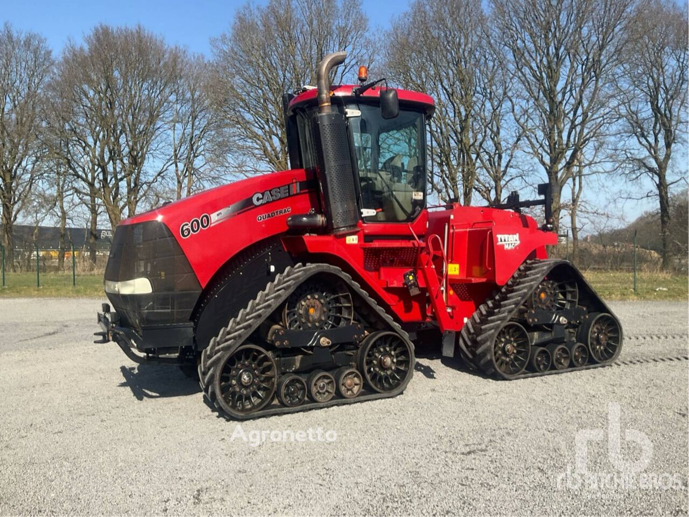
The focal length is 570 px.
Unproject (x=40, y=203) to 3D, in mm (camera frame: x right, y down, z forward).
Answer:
(-15828, -2841, 29750)

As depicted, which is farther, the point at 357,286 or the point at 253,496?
the point at 357,286

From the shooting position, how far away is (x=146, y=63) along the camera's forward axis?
27312 mm

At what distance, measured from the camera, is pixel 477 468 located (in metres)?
3.92

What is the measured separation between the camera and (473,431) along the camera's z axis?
464 cm

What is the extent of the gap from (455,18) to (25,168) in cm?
2247

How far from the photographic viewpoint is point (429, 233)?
671 cm

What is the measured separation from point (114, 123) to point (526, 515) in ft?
92.5

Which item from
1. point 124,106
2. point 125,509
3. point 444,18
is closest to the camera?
point 125,509

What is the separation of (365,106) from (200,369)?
117 inches

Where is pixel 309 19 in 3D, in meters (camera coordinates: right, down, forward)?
(-1.42, -9.64, 23.11)

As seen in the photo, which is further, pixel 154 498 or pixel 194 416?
pixel 194 416

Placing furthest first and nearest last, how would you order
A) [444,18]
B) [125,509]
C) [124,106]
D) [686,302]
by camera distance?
[124,106]
[444,18]
[686,302]
[125,509]

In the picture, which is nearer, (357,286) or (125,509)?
(125,509)

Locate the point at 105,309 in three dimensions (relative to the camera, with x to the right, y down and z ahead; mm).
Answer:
(-2429, 516, 5809)

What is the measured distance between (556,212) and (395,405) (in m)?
18.5

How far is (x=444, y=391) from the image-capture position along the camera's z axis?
5.86 meters

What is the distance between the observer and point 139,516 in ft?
10.8

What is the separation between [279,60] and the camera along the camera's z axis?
23.4 m

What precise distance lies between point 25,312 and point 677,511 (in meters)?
14.2

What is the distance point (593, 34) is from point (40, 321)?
2119 cm

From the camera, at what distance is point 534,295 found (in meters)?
6.57

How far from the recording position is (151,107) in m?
28.0
